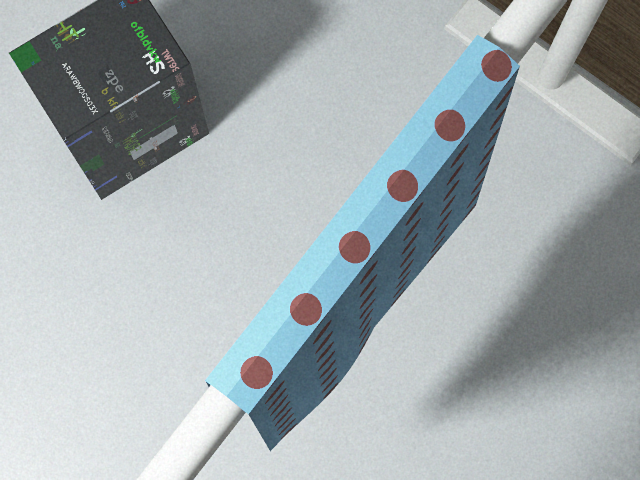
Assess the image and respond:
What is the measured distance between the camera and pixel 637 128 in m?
1.103

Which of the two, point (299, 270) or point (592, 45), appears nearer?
point (299, 270)

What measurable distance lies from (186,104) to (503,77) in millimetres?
372

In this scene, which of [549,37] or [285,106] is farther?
[549,37]

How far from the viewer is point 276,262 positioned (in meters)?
1.098

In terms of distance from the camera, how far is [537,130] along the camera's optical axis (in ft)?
3.659

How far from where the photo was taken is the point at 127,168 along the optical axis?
1072 mm

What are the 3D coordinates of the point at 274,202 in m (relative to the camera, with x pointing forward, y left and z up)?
(1.106, 0.031, 0.026)

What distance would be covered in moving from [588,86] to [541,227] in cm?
10.3

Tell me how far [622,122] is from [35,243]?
0.409 m

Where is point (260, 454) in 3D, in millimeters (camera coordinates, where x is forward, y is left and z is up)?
(1074, 40, -143)

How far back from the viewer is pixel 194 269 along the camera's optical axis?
1.097 meters

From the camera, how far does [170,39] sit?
95.1 centimetres

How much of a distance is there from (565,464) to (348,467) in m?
0.144

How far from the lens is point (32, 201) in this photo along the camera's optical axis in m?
1.105

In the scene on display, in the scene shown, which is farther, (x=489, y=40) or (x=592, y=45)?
(x=592, y=45)

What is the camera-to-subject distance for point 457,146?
681 millimetres
